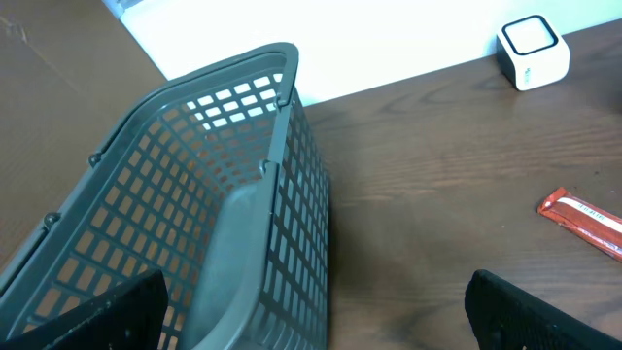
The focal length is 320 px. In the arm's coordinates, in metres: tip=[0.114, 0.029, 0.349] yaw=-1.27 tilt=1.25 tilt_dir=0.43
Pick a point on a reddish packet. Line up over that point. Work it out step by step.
Reddish packet: pixel (593, 224)
Where the gripper would land: below the image
Offset right in the image ≈ 0.244 m
Offset up in the image ≈ 0.182 m
Image right, in the arm's axes = (cos(yaw), sin(yaw)) = (cos(-1.27), sin(-1.27)) = (0.296, -0.955)
Image up, in the arm's axes = (-sin(yaw), cos(yaw)) = (0.955, 0.296)
Move = offset right * image right + offset up * image up = 0.244 * (0.296, -0.955) + 0.182 * (0.955, 0.296) = (0.246, -0.179) m
Target = tip + move = (0.114, 0.029) + (0.246, -0.179) = (0.360, -0.150) m
Length of the move = sqrt(0.246^2 + (-0.179)^2) = 0.304 m
Lined up before moving (within 0.02 m)? 0.304 >= 0.02, so no
